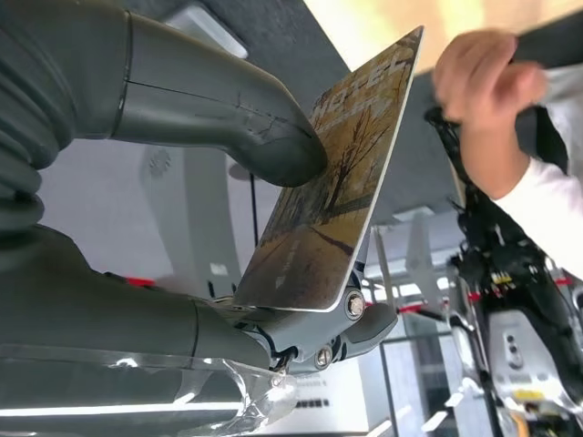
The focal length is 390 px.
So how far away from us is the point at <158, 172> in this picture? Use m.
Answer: 1.21 metres
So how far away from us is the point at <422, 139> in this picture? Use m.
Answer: 2.36 metres
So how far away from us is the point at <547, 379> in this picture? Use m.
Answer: 1.43 metres
